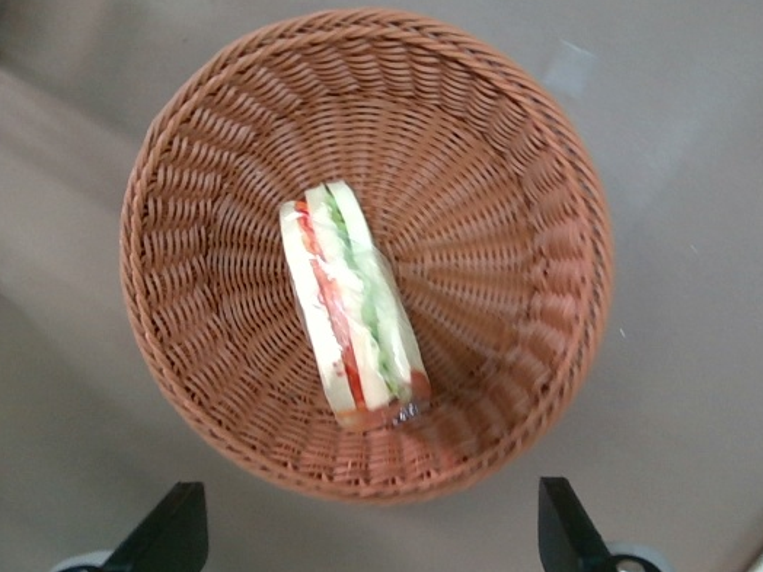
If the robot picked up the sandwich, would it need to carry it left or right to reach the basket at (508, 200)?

Right.

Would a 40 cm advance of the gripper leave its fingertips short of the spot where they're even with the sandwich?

No.

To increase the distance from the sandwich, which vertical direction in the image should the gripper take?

Down.

